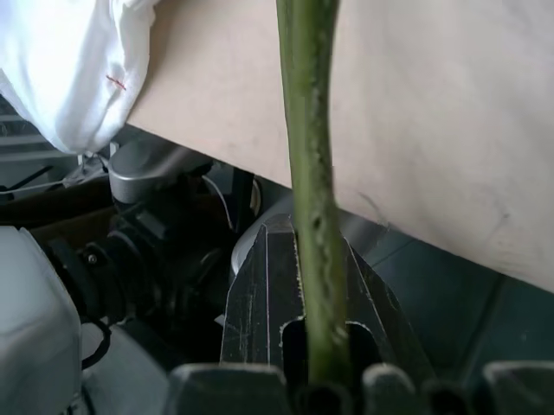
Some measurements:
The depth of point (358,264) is 70 millimeters.
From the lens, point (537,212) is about 97 millimeters away.
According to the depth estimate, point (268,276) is 67 millimeters from the camera.
